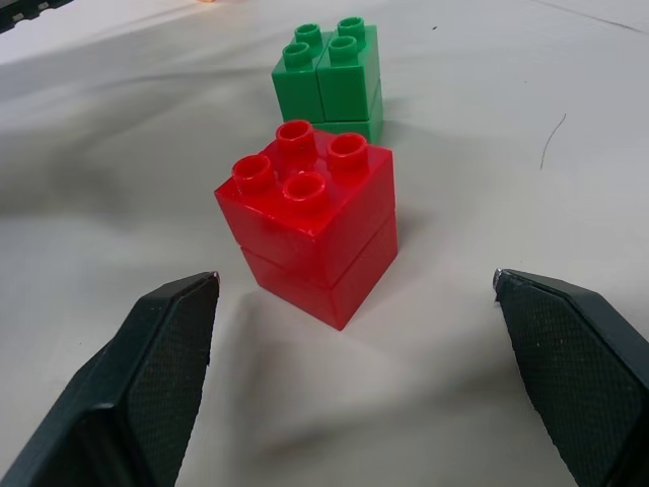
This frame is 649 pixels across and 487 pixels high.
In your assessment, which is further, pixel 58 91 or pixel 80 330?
pixel 58 91

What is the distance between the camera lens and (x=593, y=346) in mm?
65

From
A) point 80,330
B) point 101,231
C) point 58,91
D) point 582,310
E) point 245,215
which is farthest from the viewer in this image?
point 58,91

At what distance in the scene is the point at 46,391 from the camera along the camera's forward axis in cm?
10.5

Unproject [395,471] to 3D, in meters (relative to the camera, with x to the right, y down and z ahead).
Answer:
(0.015, 0.044, 0.079)

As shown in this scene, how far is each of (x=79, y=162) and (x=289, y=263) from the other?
139mm

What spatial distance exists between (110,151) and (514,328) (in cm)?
17.7

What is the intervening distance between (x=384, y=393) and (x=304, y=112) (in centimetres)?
9.3

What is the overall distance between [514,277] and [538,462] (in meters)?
0.036

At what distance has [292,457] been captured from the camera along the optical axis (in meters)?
0.084

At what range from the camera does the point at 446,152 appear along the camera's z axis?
0.473ft

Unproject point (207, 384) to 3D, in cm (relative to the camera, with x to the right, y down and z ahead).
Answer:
(-2.8, 3.4, 9.9)

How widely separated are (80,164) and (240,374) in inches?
5.38

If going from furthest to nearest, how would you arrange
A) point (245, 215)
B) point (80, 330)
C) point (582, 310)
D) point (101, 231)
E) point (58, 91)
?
point (58, 91) → point (101, 231) → point (80, 330) → point (245, 215) → point (582, 310)

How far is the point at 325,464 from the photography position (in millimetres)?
82

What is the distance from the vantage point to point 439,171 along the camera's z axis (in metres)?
0.138

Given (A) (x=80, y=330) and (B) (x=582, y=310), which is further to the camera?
(A) (x=80, y=330)

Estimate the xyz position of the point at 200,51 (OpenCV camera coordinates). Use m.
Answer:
(-0.074, -0.119, 0.246)

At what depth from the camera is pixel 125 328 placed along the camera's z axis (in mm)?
66

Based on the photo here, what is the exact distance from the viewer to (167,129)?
0.186 meters

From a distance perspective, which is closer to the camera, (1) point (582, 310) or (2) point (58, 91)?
(1) point (582, 310)

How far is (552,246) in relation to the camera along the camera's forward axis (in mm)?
109
